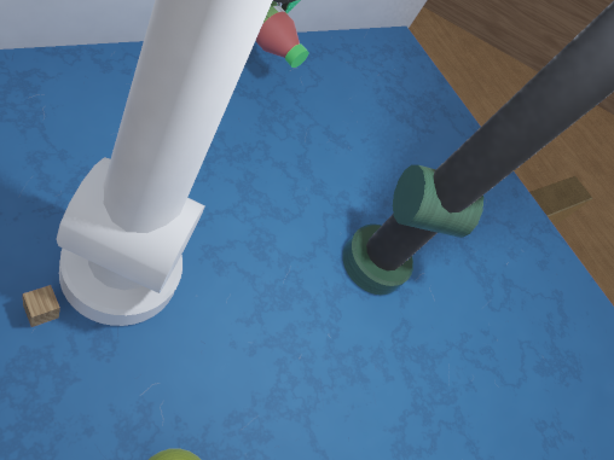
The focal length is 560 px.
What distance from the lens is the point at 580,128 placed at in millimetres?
2577

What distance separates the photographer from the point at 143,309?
1.843 feet

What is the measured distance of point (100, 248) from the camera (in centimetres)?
48.8

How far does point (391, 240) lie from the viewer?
663mm

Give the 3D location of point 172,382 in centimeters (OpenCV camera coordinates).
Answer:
(-13.5, 15.2, 57.1)

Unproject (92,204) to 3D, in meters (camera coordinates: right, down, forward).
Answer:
(-0.182, -0.022, 0.478)

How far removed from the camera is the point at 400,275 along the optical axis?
0.708 metres

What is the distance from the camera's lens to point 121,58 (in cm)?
76.1

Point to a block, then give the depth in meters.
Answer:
(41, 306), 0.534 meters

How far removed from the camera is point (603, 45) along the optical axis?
40.8 cm

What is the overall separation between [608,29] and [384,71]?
1.954 ft

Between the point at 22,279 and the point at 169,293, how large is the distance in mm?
145

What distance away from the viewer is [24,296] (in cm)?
53.2
